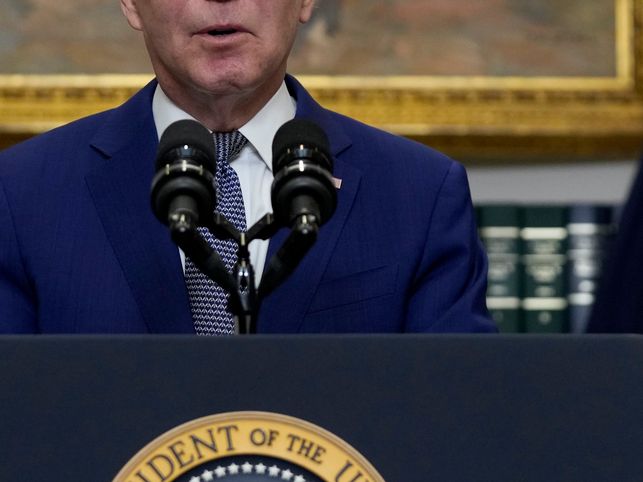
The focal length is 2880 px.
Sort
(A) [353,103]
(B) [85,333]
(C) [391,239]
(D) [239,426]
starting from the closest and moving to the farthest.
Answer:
1. (D) [239,426]
2. (B) [85,333]
3. (C) [391,239]
4. (A) [353,103]

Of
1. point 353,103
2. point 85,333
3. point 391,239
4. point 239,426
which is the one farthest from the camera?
point 353,103

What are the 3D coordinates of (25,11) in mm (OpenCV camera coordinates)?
(-859, -666, 8354)

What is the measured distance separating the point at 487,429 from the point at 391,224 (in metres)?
1.22

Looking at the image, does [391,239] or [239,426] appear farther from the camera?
[391,239]

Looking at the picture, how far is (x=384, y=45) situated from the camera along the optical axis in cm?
843

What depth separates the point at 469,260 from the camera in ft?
12.3

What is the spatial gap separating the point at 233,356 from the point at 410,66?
5.97 m

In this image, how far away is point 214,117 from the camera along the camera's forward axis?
390 centimetres

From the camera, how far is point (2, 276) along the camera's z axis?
3.61 metres

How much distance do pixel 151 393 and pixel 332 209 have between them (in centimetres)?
41

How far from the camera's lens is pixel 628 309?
762 cm

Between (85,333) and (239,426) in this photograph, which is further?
(85,333)

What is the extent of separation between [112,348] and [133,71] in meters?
5.88

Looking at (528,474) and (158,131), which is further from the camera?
(158,131)

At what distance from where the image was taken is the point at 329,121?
401cm

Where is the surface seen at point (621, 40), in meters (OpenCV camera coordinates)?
(0.88, -0.59, 8.50)

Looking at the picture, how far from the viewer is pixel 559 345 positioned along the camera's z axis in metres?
2.56

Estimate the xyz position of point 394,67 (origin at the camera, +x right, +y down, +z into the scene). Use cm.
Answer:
(21, -51, 842)

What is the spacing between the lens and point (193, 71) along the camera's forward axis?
148 inches

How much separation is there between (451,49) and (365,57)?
10.0 inches

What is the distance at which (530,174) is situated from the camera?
8.55 metres

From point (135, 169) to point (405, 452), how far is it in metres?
1.36
